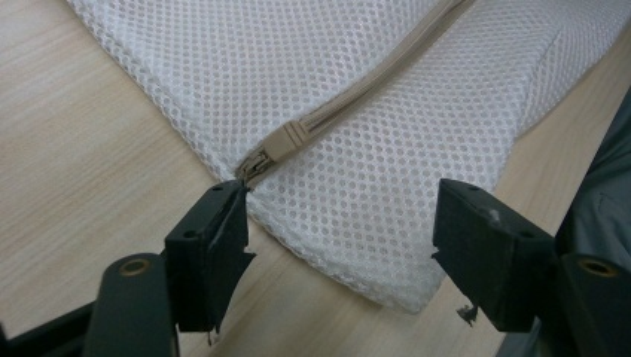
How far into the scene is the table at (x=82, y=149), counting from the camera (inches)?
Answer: It's 5.0 inches away.
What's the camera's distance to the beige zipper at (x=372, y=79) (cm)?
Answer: Roughly 14.9 centimetres.
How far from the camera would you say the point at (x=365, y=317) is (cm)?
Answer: Its depth is about 11.6 centimetres.
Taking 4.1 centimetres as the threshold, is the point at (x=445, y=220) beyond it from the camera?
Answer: Yes.
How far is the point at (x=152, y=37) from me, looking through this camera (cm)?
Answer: Its depth is about 15.2 centimetres.
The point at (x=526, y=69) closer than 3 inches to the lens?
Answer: No.
